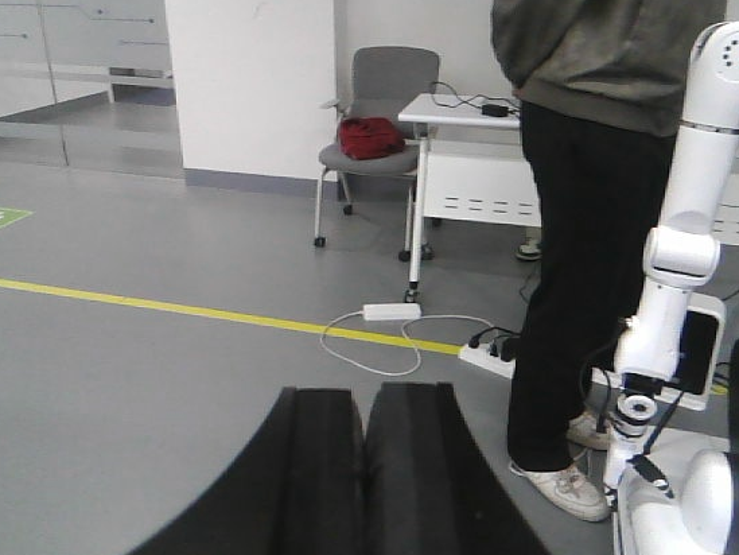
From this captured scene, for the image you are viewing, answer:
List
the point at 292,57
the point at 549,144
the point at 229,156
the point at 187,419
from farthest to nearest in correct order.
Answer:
the point at 229,156, the point at 292,57, the point at 187,419, the point at 549,144

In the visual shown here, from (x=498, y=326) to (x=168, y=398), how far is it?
1.165m

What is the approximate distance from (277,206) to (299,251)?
2.142 feet

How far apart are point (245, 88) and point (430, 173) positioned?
1.559 m

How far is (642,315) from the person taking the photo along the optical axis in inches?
40.99

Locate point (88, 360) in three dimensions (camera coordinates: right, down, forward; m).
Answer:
(-0.924, 0.271, 2.193)

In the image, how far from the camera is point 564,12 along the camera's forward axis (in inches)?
44.44

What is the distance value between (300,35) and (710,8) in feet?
8.519

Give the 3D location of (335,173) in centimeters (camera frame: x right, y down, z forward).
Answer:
(-19.1, -59.2, 372.7)

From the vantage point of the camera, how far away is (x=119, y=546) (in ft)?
4.891

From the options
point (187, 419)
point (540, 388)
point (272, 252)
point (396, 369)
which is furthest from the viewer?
point (272, 252)

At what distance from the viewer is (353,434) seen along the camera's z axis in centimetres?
10.3

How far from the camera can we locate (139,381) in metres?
2.080

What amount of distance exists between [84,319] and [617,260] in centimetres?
191.6

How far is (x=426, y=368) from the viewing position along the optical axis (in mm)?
2163

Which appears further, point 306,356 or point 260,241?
point 260,241

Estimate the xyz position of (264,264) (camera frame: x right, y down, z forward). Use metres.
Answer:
(-0.464, -0.057, 2.920)

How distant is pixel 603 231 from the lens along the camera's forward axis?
50.01 inches

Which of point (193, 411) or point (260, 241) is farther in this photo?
point (260, 241)

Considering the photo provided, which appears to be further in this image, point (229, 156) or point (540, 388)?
point (229, 156)

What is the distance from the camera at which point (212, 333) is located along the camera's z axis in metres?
2.356

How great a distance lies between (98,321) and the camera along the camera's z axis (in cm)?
243.0

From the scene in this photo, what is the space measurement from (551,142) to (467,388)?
101.5cm
